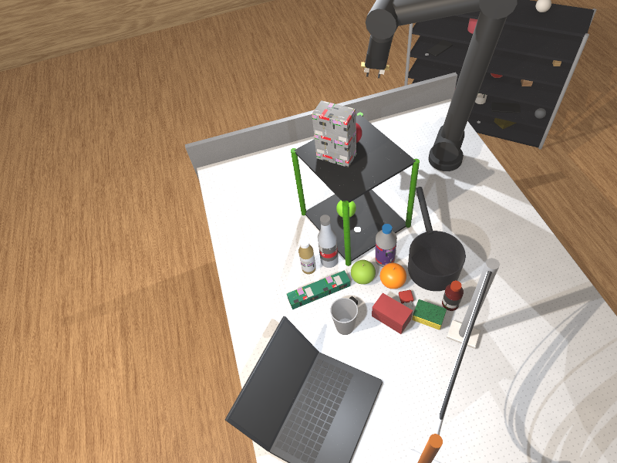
The estimated depth of point (436,258) from the camera is 1.55 m.
The sponge at (429,314) is at a depth of 1.40 m.
Relative to the camera, the pot at (434,255) sits at a depth of 1.56 m.
The camera sees the cup at (344,313) at a depth of 1.44 m.
The depth of point (605,179) exceeds that of the bottle at (386,245) by 1.06 m.
Between point (451,106) and point (468,133), the object deeper in the scene is point (468,133).
